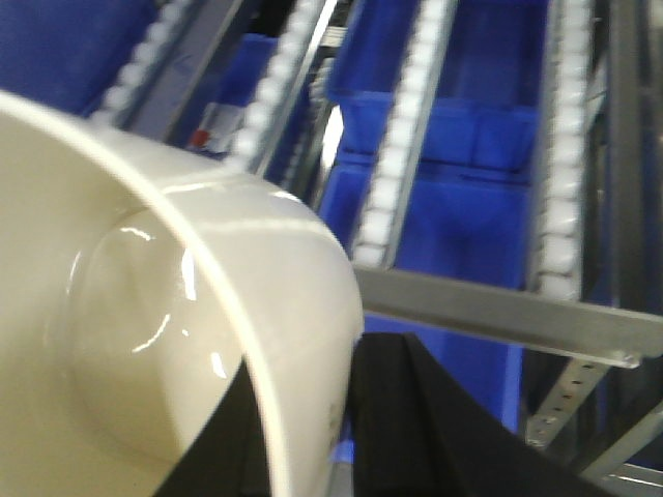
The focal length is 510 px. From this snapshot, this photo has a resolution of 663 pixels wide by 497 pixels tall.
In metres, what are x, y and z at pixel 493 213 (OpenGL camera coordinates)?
(0.277, 0.026, -0.905)

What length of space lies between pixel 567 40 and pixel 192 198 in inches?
22.07

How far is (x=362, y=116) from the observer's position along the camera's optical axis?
0.852 m

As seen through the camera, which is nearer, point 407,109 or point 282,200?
point 282,200

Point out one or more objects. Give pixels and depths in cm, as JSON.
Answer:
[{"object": "white bin", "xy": [156, 311], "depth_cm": 16.9}]

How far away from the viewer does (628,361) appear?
447 millimetres

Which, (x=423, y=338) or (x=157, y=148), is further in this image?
(x=423, y=338)

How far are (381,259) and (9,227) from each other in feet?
1.072

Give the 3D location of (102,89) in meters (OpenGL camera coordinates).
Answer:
(-0.268, 0.161, -0.600)

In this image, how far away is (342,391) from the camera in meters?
0.099

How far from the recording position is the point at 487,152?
2.894ft

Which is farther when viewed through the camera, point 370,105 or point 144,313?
point 370,105

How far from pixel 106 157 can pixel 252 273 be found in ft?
0.095

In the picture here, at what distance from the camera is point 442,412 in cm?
8.2

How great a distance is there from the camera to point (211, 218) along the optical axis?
83 mm

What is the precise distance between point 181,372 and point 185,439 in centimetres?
2.2

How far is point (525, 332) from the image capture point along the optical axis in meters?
0.399

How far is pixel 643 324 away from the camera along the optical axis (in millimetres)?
408
